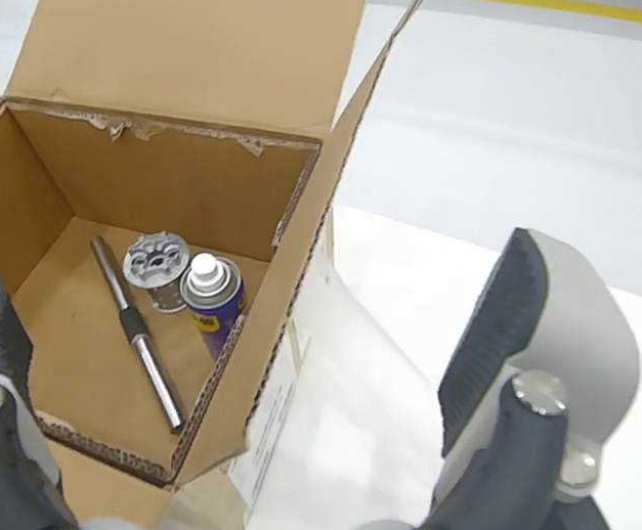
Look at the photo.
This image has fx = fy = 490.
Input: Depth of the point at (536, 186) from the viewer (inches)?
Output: 53.2 in
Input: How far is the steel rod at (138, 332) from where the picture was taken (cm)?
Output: 41.5 cm
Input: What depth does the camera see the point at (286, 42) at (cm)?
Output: 35.0 cm
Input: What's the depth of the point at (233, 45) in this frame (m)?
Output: 0.355 m
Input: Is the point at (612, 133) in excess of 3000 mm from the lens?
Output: No
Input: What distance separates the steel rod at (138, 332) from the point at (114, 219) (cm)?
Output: 14.2 cm
